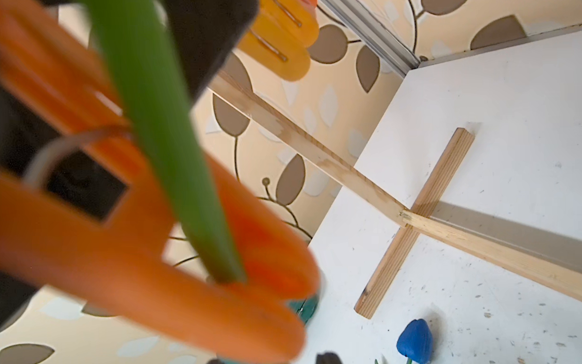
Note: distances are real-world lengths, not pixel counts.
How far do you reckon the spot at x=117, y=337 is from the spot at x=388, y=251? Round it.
57 centimeters
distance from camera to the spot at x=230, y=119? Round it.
63 centimeters
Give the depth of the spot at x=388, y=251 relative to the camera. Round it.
44 centimeters
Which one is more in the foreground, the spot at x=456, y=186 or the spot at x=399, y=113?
The spot at x=456, y=186
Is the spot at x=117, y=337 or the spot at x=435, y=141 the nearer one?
The spot at x=435, y=141
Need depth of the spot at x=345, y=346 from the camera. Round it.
45 centimeters
